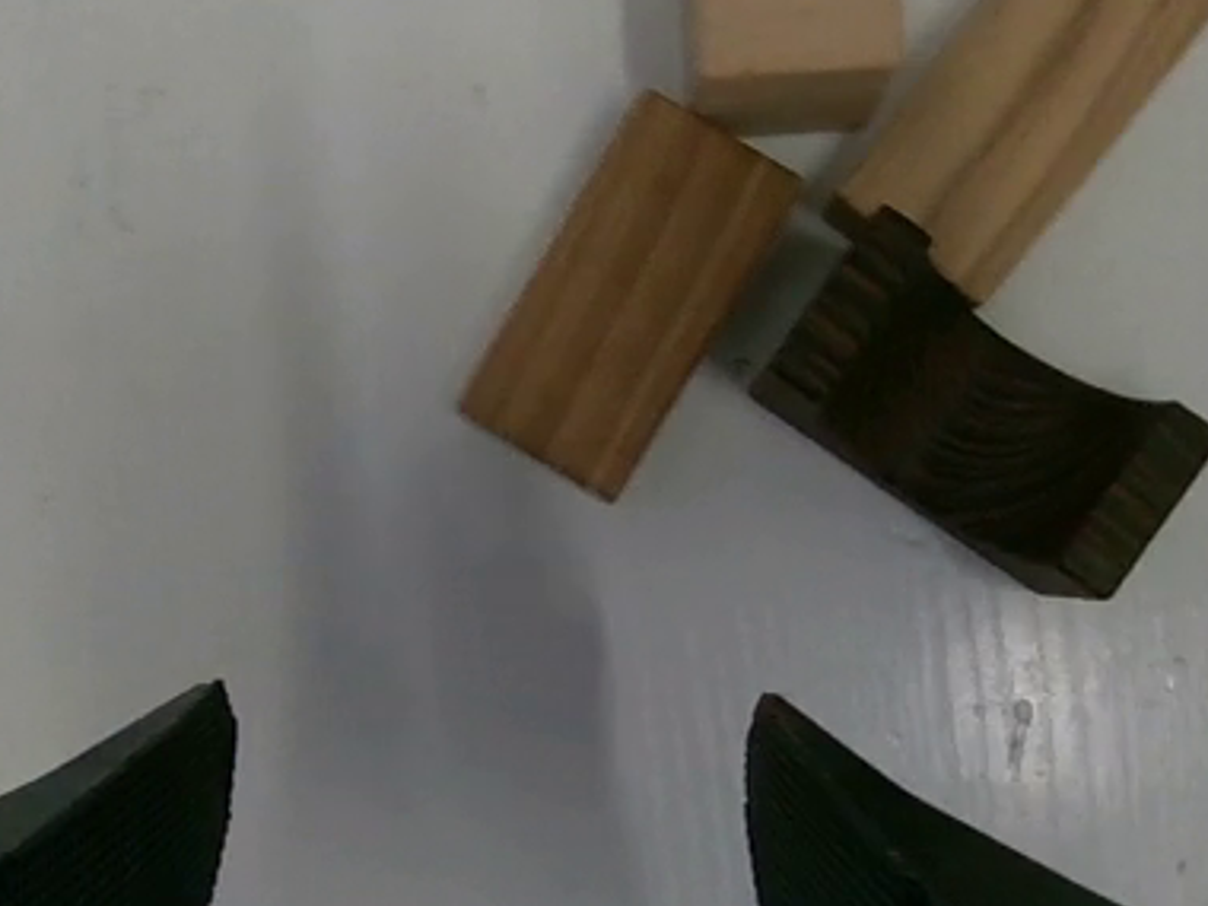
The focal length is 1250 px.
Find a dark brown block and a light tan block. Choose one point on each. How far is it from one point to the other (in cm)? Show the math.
Dark brown block: pixel (1050, 472), depth ≈ 18.9 cm
Light tan block: pixel (1063, 55), depth ≈ 19.0 cm
Offset in the image plane ≈ 6.4 cm
Depth offset = 19.0 - 18.9 = 0.1 cm
Total distance = √(offset in the image plane² + depth offset²) = √(6.4² + 0.1²) = 6.4 cm
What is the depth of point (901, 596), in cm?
20.7
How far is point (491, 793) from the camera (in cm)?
21.2
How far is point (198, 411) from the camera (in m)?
0.214
